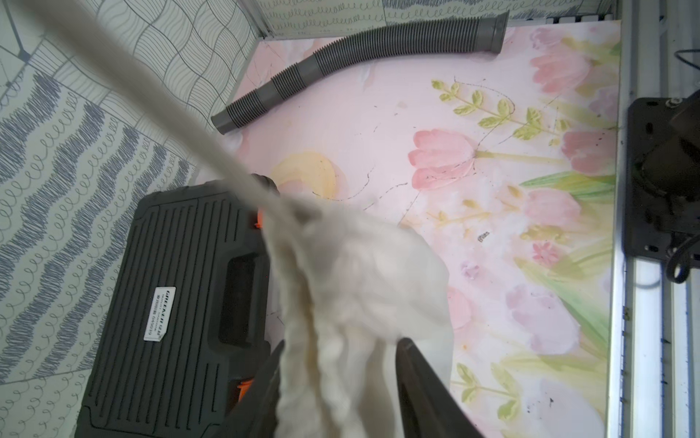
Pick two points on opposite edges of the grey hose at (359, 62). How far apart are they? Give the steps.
Actual size: about 48.9 cm
Edge pixels: (240, 98), (507, 19)
Size in the image = sqrt((507 - 240)^2 + (98 - 19)^2) = 278 px
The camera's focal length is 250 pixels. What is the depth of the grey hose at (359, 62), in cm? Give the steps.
Distance from the camera = focal length * actual size / size in the image = 250 * 48.9 / 278 = 44.0 cm
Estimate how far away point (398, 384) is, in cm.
8.8
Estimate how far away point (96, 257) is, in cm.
44.1
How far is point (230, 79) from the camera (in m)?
0.62
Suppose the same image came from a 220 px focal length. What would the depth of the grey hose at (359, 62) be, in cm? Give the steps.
Distance from the camera = focal length * actual size / size in the image = 220 * 48.9 / 278 = 38.7 cm
